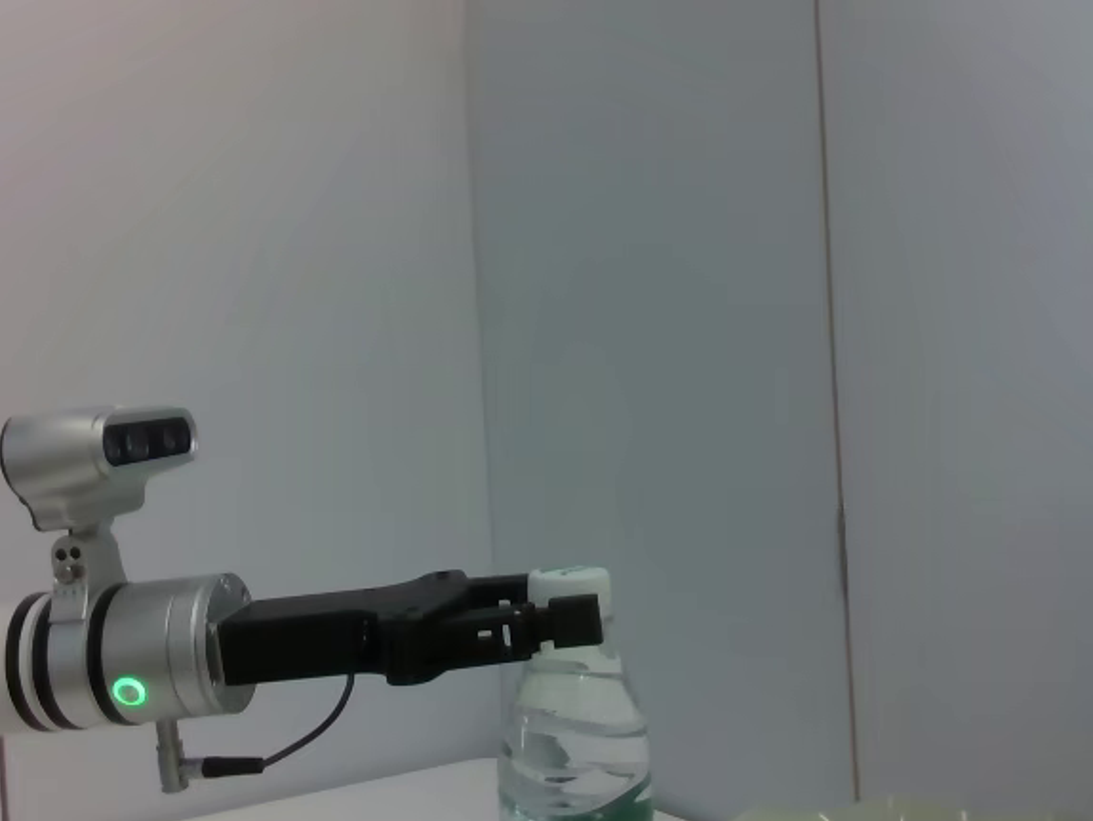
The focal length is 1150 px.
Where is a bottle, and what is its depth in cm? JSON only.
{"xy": [577, 802], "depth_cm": 42.3}
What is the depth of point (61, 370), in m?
0.796
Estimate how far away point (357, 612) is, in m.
0.448
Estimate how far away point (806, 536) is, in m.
0.668
